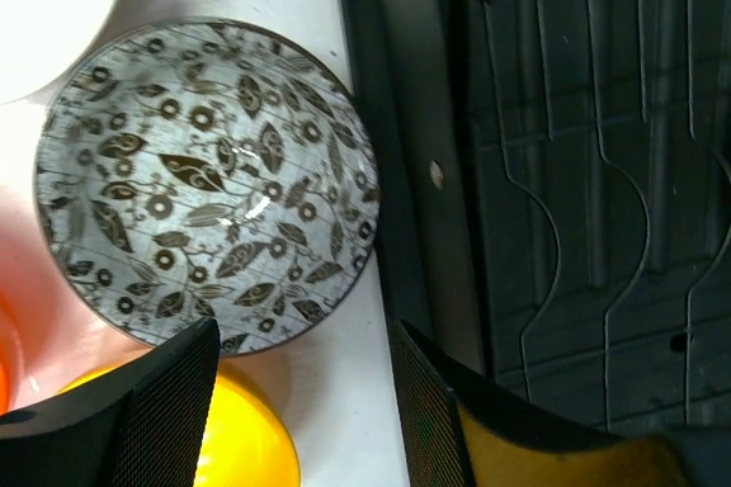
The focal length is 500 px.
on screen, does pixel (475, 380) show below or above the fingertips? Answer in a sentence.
Pixel (475, 380) appears below the fingertips in the shot.

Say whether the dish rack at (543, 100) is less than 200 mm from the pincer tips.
yes

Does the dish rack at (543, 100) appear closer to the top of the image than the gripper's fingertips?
Yes.

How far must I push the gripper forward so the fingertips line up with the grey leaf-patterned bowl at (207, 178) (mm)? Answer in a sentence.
The remaining forward travel before the fingers are even with the grey leaf-patterned bowl is 85 mm.

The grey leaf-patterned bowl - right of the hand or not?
no

